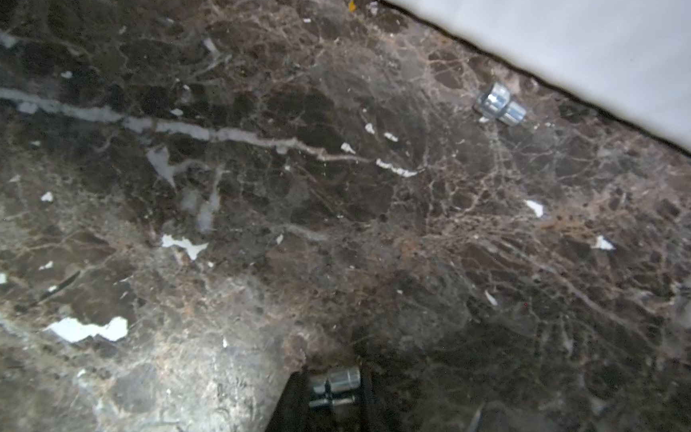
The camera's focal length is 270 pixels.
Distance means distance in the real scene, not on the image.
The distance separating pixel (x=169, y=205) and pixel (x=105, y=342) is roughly 5.2 cm.
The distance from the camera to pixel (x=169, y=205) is 10.5 cm.
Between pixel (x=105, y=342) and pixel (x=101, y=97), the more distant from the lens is pixel (x=101, y=97).
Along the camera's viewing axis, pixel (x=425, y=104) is 11.8 cm out.
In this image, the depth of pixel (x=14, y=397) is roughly 8.8 cm.
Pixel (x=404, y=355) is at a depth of 9.7 cm.
